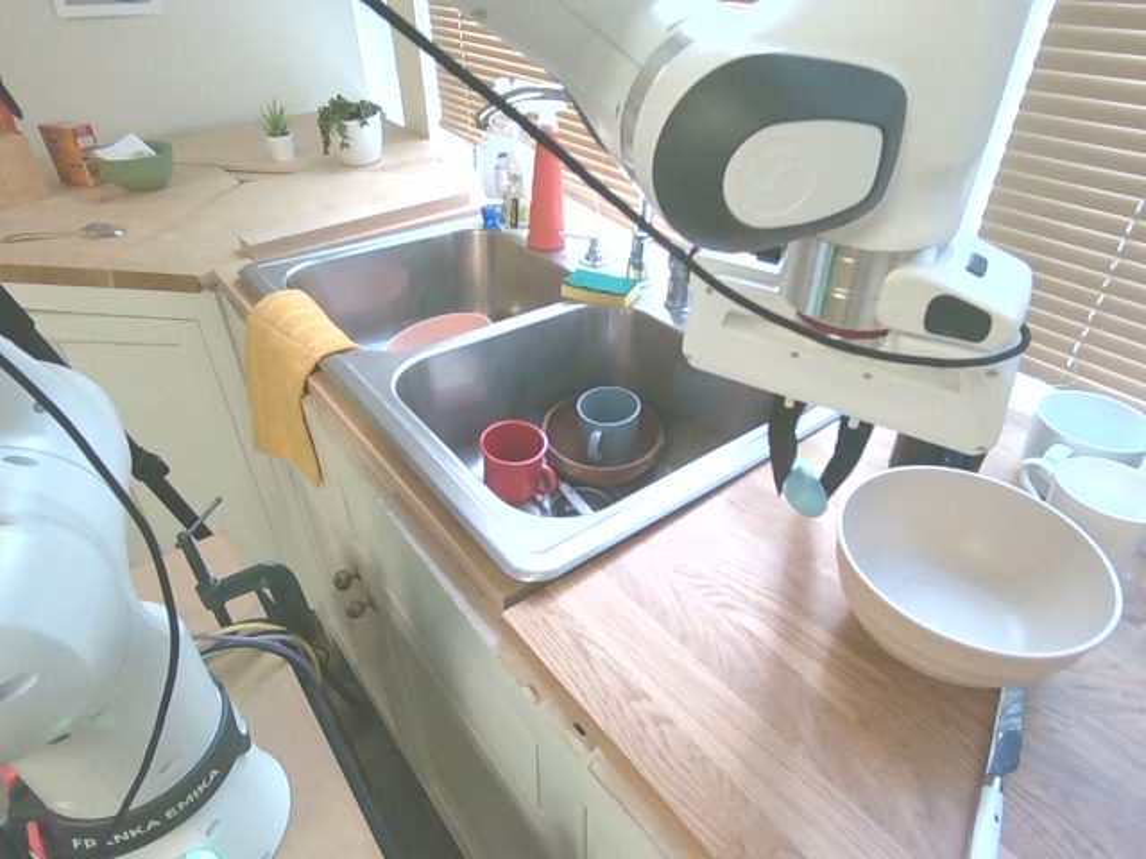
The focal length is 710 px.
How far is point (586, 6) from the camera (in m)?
0.353
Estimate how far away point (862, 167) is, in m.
0.301
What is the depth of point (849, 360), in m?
0.422
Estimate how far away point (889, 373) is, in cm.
41.3
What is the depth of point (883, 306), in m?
0.368
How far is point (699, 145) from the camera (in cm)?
28.8
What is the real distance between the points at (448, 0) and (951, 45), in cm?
22.4
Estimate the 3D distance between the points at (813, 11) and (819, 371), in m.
0.210
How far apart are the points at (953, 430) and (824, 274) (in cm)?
12.7
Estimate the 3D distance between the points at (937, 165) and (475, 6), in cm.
22.8
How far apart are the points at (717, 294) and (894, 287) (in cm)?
11.4
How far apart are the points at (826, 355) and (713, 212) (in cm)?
16.3
